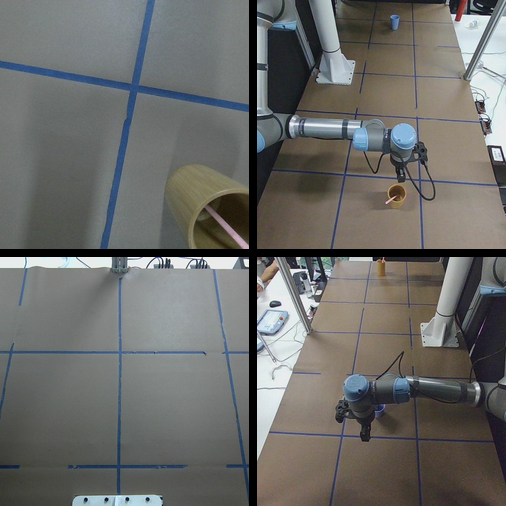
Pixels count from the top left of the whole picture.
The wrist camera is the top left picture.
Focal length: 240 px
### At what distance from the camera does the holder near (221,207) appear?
299 mm

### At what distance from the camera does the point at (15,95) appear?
326 mm

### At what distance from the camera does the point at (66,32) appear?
326 mm

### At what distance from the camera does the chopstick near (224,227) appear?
235 mm

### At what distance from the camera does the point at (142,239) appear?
329 mm

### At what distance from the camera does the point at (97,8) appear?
325 mm

